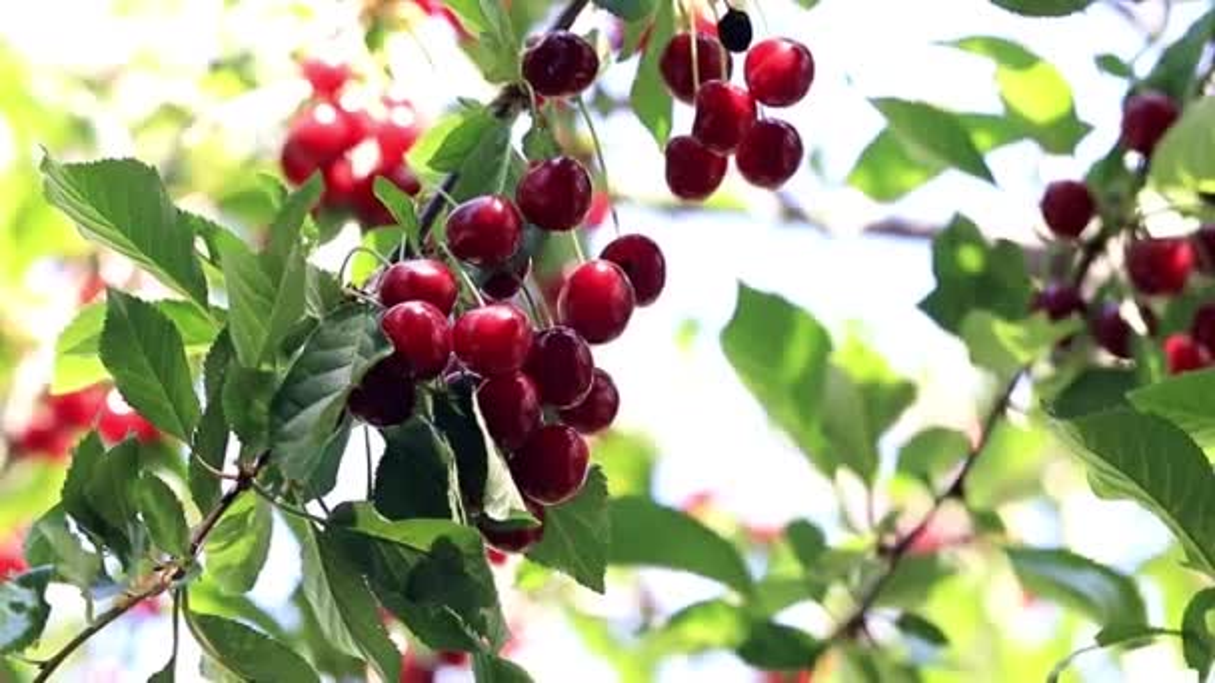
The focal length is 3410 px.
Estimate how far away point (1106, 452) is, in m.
0.757
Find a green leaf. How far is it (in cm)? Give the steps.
Pixel: (782, 366)
Edge pixels: (744, 284), (828, 474)
Span in pixels = √((828 - 744)² + (474 - 284)²) = 208 px
Real span ≈ 6.2 cm
Depth = focal length · real span / span in pixels = 3410 · 6.2 / 208 = 101.6 cm
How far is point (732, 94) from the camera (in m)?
0.821
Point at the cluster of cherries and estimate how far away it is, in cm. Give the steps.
Pixel: (734, 108)
Edge pixels: (710, 194), (744, 14)
Span in pixels = √((744 - 710)² + (194 - 14)²) = 183 px
Real span ≈ 4.5 cm
Depth = focal length · real span / span in pixels = 3410 · 4.5 / 183 = 83.9 cm
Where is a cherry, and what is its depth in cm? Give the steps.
Pixel: (596, 300)
Edge pixels: (594, 342), (598, 260)
Span in pixels = √((598 - 594)² + (342 - 260)²) = 82 px
Real span ≈ 1.9 cm
Depth = focal length · real span / span in pixels = 3410 · 1.9 / 82 = 79.0 cm
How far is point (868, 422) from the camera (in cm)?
103.7
